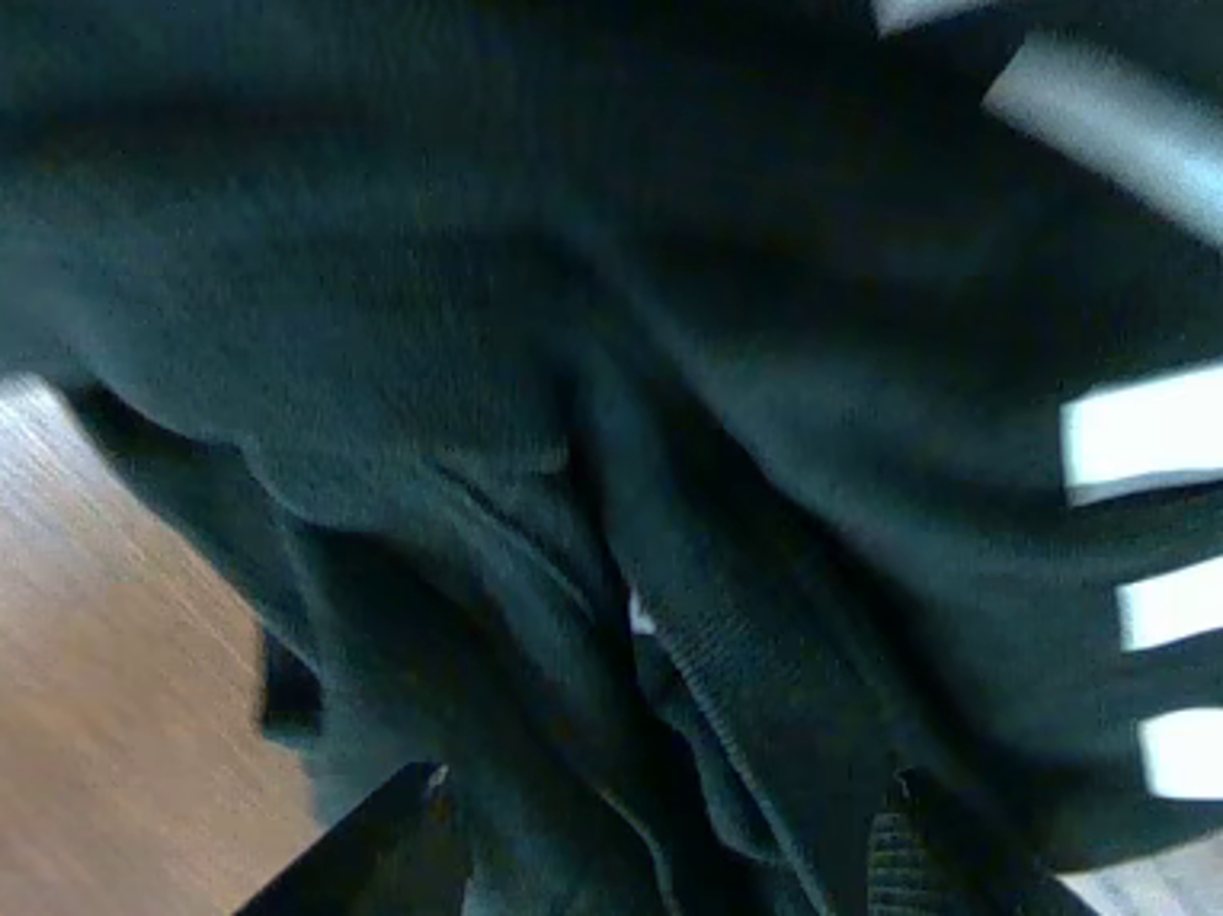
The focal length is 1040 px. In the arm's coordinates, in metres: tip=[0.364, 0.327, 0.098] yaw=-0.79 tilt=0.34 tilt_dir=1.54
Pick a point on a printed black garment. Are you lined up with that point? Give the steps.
Printed black garment: at (769, 542)
Going straight down, the gripper lands at: (725, 684)
Gap right in the picture ≈ 0.004 m
Gap up in the picture ≈ 0.017 m
Picture right, in the arm's axes = (cos(yaw), sin(yaw)) = (cos(-0.79), sin(-0.79)) = (0.704, -0.710)
Picture up, in the arm's axes = (-sin(yaw), cos(yaw)) = (0.710, 0.704)
Move = gap right × picture right + gap up × picture up = 0.004 × (0.704, -0.710) + 0.017 × (0.710, 0.704) = (0.015, 0.009) m
Target = tip + move = (0.364, 0.327) + (0.015, 0.009) = (0.379, 0.336) m
Length of the move = √(0.015² + 0.009²) = 0.017 m
Lined up (within 0.02 m)? 0.017 < 0.02, so yes
